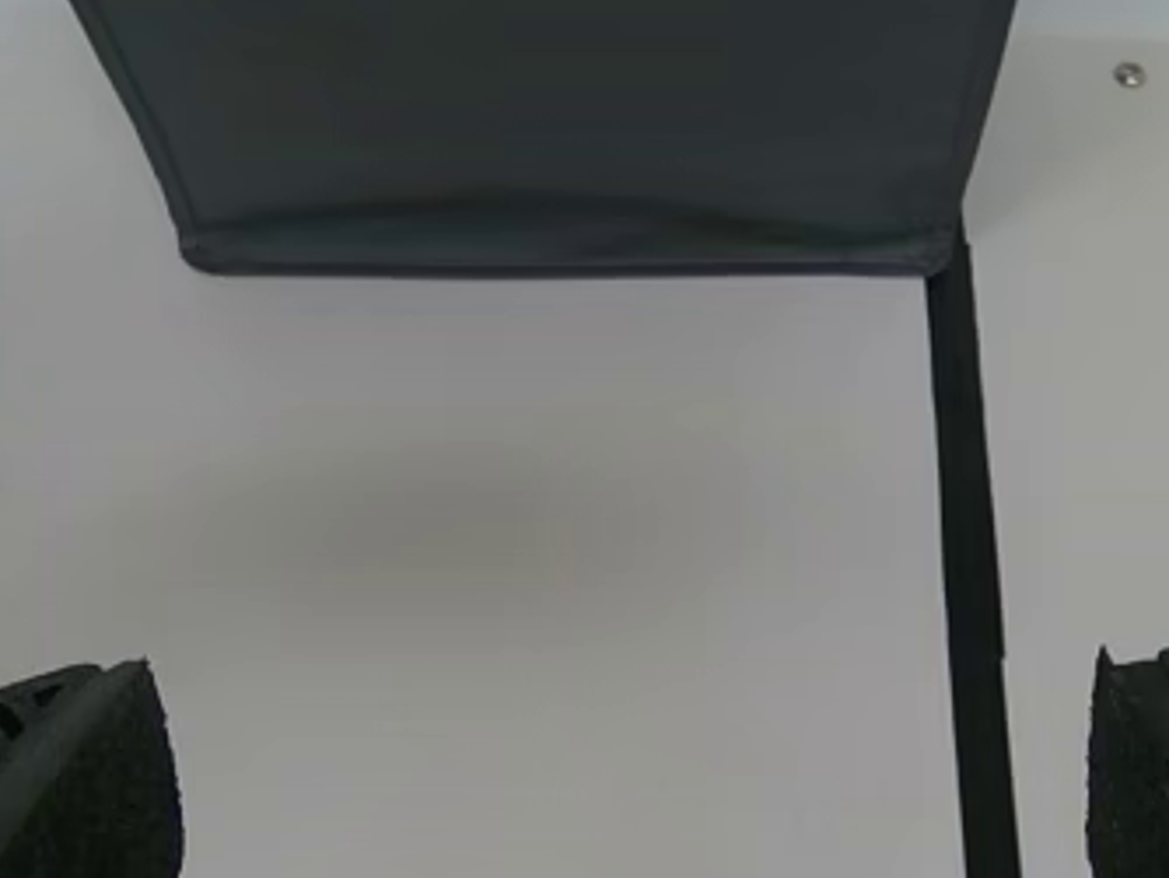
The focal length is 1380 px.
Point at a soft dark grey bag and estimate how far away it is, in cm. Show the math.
Location: (558, 85)
Edges: (82, 22), (1009, 22)
Span in pixels = 1009 - 82 = 927 px
True span ≈ 29.1 cm
Distance from the camera = focal length × true span / span in pixels = 1380 × 29.1 / 927 = 43.3 cm
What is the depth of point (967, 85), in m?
0.456
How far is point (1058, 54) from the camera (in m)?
0.594
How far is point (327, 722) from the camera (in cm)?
45.2
